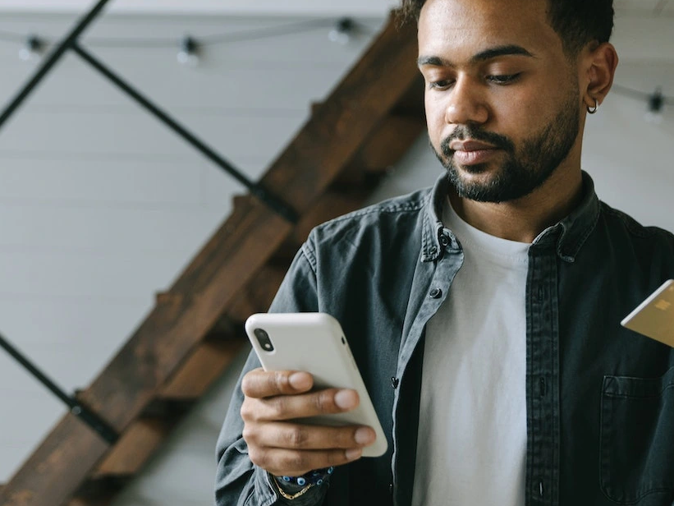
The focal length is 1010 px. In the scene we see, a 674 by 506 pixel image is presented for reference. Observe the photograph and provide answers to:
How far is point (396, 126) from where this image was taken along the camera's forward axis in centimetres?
311

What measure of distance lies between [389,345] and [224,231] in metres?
1.54

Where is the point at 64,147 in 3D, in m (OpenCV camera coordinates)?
(-0.92, -0.36, 3.34)

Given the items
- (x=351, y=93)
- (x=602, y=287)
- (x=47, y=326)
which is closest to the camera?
(x=602, y=287)

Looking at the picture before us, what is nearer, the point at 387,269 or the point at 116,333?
the point at 387,269

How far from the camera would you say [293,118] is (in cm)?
336

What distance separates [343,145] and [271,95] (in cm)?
70

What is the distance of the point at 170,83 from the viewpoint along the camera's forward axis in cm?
337

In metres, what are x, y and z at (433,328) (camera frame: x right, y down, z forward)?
(0.12, 0.09, 1.26)

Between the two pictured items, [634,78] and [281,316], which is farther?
[634,78]

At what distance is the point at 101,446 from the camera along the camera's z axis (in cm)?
273

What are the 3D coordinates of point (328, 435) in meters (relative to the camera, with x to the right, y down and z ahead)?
(-0.01, 0.20, 1.08)

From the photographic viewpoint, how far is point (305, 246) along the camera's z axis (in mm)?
1344

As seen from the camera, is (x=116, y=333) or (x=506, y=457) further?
(x=116, y=333)

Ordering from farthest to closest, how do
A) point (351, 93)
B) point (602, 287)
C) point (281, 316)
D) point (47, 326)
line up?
point (47, 326), point (351, 93), point (602, 287), point (281, 316)

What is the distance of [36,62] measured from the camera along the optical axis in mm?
3363

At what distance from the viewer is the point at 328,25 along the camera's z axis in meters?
3.36

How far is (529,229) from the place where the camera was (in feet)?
4.32

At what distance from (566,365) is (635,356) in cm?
8

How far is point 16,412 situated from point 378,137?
149cm

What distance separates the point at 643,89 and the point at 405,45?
2.72ft

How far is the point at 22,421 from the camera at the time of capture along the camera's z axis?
3.25 metres

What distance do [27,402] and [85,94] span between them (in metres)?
1.06
